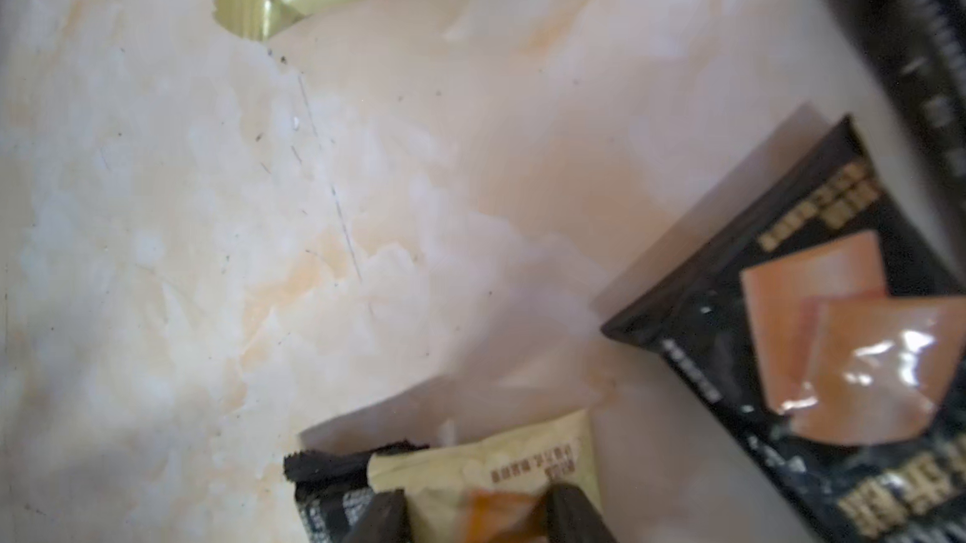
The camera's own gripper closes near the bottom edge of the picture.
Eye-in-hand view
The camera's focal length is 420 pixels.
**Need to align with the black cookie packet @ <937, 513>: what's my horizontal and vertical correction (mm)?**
That's 73 millimetres to the right and 28 millimetres up.

